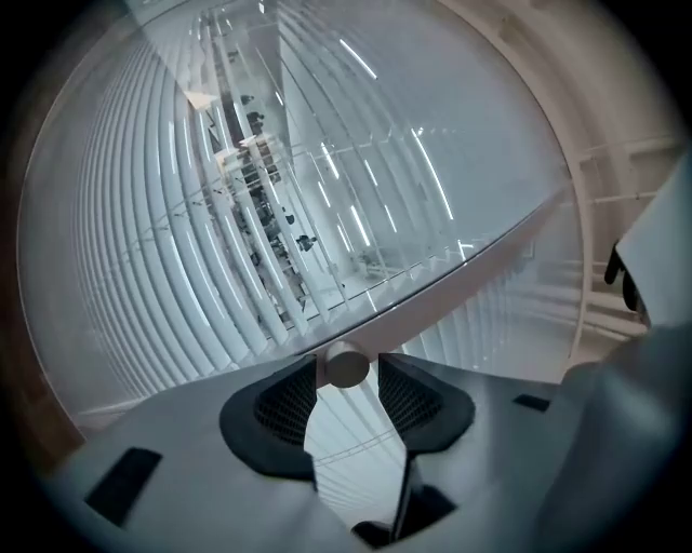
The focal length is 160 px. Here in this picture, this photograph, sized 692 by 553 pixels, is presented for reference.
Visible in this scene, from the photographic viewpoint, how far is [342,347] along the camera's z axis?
0.099 meters

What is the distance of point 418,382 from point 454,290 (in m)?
0.104

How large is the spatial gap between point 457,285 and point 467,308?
0.247 ft

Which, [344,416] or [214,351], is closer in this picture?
[214,351]

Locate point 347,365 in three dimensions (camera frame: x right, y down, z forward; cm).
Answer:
(0.1, 5.6, 9.4)

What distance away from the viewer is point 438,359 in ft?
0.569

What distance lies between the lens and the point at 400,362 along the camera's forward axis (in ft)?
0.249

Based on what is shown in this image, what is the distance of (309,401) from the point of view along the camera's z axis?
0.082 meters

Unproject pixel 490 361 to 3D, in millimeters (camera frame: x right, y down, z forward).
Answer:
(251, 148, 211)

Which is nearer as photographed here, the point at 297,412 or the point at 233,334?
the point at 297,412

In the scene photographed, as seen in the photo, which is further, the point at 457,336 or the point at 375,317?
the point at 457,336

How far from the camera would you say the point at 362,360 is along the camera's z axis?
95mm

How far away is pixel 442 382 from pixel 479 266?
0.451ft

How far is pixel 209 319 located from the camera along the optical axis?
0.362 feet

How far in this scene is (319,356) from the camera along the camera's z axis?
3.96 inches

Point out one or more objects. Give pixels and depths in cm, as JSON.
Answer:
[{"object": "tilt wand", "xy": [348, 366], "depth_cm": 9.4}]

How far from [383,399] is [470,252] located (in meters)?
0.154

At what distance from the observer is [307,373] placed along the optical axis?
8.2cm
